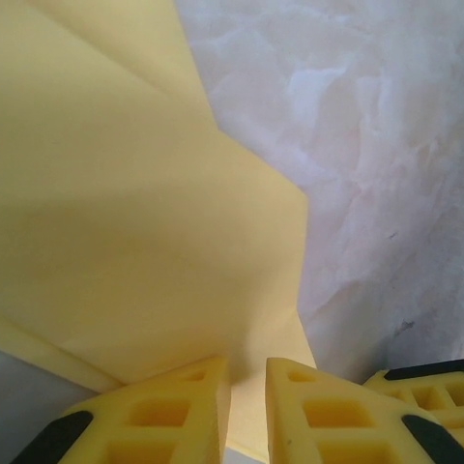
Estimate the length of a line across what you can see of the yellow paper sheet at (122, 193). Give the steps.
Actual size ≈ 5.5 cm
Edges: (47, 368), (165, 95)
Size in pixels = sqrt((165 - 47)^2 + (368 - 95)^2) = 297 px
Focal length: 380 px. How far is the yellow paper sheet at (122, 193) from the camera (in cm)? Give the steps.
Distance from the camera = focal length * actual size / size in pixels = 380 * 5.5 / 297 = 7.0 cm
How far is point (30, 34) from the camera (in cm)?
5.6
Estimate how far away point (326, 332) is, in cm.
12.0
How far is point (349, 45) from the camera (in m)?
0.101
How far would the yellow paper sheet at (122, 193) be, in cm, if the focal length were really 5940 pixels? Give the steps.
Distance from the camera = focal length * actual size / size in pixels = 5940 * 5.5 / 297 = 110.0 cm
